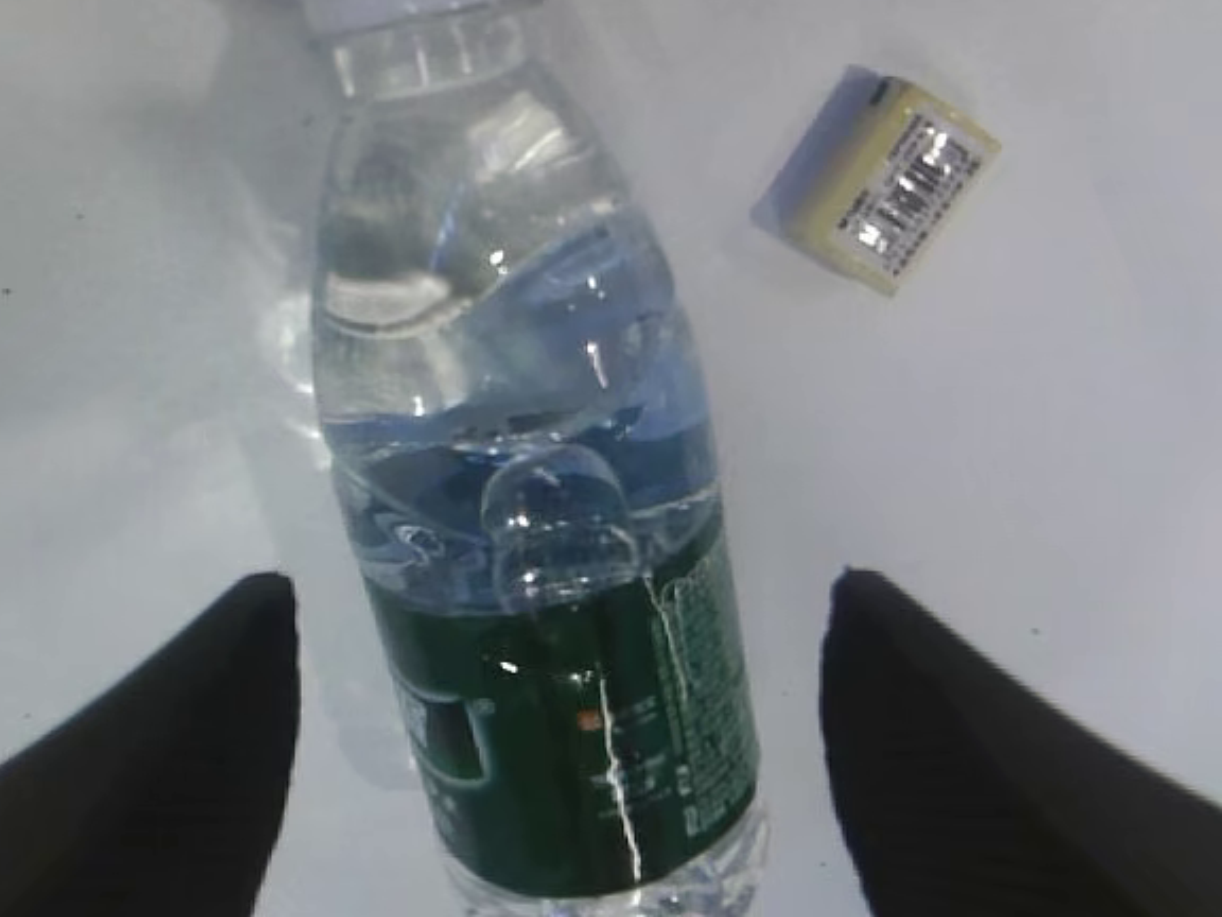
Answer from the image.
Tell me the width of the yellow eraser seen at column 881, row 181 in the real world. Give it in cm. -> approx. 2.8 cm
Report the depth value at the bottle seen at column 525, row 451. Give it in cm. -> approx. 14.0 cm
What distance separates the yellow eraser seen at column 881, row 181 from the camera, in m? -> approx. 0.177 m
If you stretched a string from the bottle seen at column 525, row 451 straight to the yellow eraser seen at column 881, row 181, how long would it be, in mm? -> approx. 82 mm
